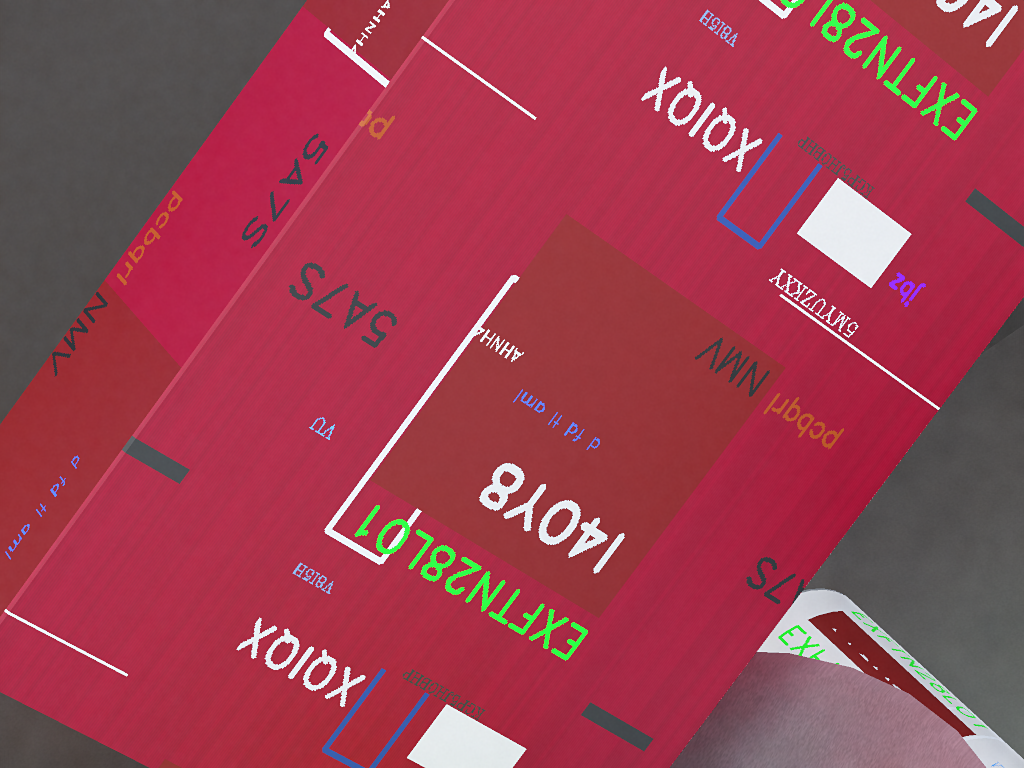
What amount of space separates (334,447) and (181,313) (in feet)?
0.165

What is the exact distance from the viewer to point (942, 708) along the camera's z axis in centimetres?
103.2

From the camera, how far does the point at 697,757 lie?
933 millimetres

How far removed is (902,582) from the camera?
115.1cm

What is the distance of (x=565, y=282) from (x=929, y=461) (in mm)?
385

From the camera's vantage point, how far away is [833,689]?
0.912m

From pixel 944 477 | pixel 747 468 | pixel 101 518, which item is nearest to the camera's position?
pixel 101 518

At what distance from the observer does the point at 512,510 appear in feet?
2.782

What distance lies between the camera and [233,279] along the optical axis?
0.792 metres

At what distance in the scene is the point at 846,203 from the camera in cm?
85.4

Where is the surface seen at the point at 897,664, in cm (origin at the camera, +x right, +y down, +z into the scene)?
(12.0, 8.7, 104.7)

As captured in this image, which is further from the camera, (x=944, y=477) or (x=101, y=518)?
(x=944, y=477)

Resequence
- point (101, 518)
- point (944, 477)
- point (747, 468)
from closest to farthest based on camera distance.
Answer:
1. point (101, 518)
2. point (747, 468)
3. point (944, 477)

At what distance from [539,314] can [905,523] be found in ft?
1.215

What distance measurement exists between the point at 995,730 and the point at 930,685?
0.070 m

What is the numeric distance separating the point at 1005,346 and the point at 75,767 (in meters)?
0.377

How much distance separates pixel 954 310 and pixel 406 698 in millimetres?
176

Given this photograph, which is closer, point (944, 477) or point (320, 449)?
point (320, 449)

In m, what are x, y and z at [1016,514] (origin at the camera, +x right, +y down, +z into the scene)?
(0.174, 0.045, 1.161)

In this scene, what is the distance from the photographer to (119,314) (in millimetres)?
822

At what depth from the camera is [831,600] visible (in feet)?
3.509

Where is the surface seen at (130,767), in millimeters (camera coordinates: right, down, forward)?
(-121, 121, 1066)

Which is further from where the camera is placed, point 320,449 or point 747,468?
point 747,468
